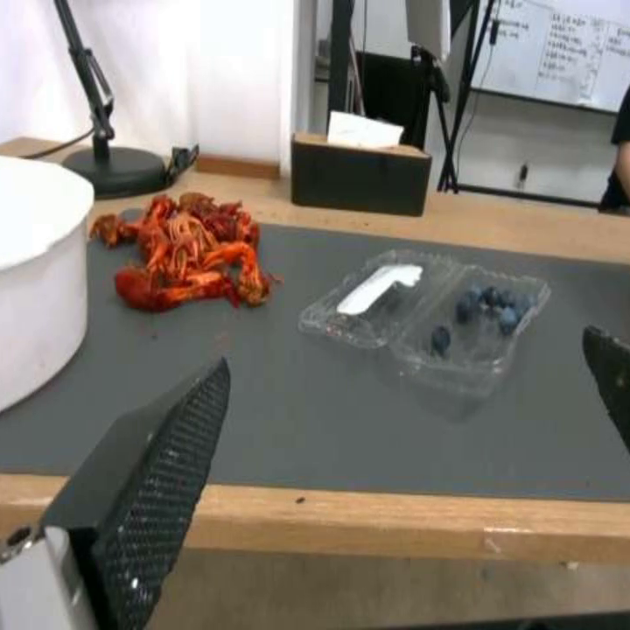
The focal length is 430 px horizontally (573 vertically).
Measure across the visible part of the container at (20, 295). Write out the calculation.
Real size: about 18.6 cm
Edge pixels: (20, 399), (21, 160)
Size in the image = sqrt((21 - 20)^2 + (399 - 160)^2) = 239 px
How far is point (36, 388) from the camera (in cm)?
30.8
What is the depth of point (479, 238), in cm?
68.7
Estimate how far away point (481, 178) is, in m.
3.017
